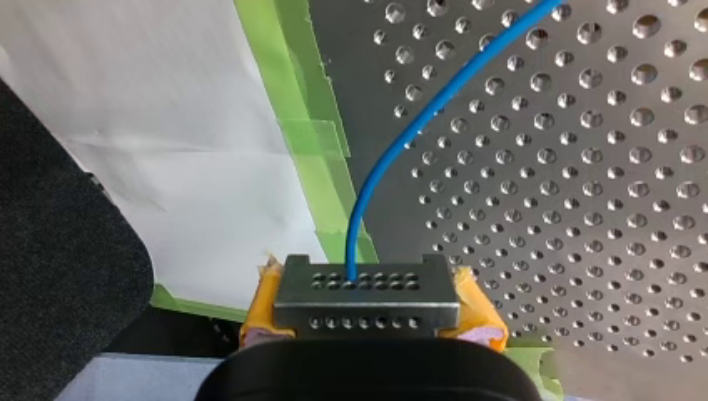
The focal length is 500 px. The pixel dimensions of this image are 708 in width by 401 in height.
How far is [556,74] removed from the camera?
219 millimetres

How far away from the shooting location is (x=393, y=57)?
0.244 meters

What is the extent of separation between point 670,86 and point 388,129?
13.0 cm

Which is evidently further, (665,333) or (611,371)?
(611,371)

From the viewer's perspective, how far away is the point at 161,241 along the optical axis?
49.9 centimetres

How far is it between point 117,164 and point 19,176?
9.5cm

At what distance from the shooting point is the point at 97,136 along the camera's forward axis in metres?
0.427

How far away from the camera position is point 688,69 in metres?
0.197

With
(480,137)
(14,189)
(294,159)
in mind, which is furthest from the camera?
(14,189)

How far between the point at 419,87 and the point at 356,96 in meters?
0.037

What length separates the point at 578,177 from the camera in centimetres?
24.9

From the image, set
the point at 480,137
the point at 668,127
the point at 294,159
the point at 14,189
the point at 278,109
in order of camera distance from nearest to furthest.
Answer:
1. the point at 668,127
2. the point at 480,137
3. the point at 278,109
4. the point at 294,159
5. the point at 14,189

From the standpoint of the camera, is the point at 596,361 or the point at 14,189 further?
the point at 14,189

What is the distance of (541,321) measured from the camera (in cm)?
33.3

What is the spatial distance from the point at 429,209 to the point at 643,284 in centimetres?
12.4

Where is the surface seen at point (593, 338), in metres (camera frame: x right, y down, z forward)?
(0.154, 0.080, 0.327)

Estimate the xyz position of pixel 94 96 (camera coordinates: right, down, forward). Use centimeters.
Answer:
(-19.9, -9.0, 38.3)

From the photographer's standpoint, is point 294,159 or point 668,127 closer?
point 668,127

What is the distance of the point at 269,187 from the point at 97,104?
159 mm

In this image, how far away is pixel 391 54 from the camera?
24.3 centimetres

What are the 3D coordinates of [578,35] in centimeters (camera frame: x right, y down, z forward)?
(9.0, -7.3, 20.5)

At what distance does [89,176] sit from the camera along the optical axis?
1.622 feet

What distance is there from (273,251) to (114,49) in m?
0.181
